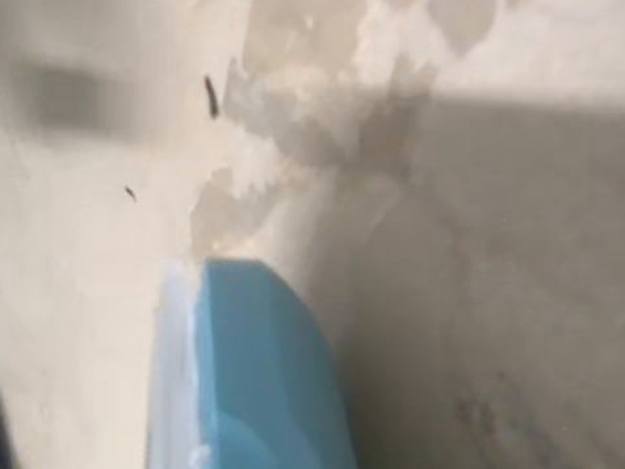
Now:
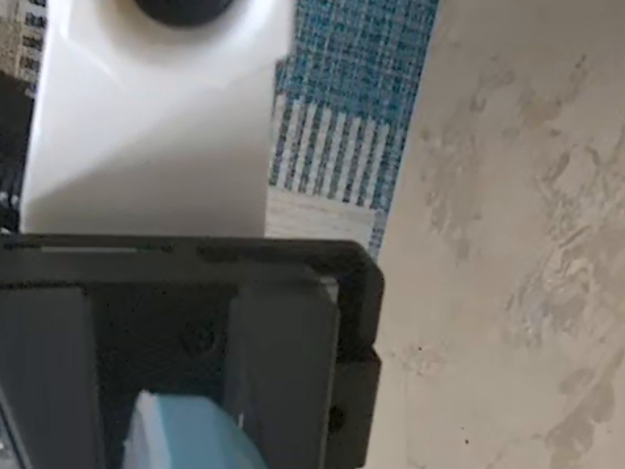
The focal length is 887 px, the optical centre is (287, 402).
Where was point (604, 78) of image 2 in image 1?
out of view
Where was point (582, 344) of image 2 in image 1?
out of view
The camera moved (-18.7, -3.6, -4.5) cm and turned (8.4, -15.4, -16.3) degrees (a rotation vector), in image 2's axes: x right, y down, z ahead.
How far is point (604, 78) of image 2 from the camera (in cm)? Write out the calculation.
Match in image 1: out of view, so can't triangulate
Depth ≈ 46.9 cm
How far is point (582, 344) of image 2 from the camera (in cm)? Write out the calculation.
Match in image 1: out of view, so can't triangulate
Depth ≈ 45.8 cm
